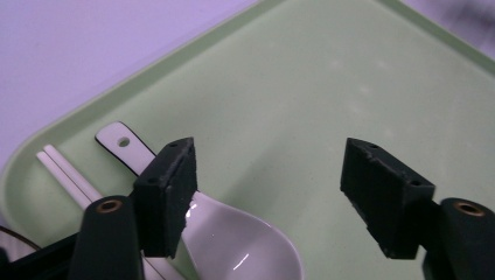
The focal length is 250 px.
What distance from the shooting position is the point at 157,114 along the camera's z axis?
16.6 centimetres

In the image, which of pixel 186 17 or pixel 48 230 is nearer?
pixel 48 230

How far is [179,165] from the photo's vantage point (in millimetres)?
79

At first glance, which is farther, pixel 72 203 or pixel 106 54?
pixel 106 54

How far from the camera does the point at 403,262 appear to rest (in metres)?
0.154

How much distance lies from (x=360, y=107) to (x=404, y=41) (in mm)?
127

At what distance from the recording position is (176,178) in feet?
0.245

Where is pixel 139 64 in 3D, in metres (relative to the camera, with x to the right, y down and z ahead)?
(-0.080, -0.056, 0.186)

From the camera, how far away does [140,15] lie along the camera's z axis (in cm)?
21.1

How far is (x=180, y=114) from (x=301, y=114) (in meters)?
0.089

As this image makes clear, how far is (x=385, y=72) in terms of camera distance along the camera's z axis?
238 millimetres

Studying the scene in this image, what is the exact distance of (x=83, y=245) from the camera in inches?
2.07

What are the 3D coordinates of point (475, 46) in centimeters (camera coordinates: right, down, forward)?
(27.0, -11.2, 29.8)

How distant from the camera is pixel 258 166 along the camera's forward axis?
16.4cm

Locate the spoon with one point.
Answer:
(226,239)

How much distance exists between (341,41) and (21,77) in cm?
25.8

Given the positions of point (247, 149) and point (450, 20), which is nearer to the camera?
point (247, 149)

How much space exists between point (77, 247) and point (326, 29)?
0.265 meters
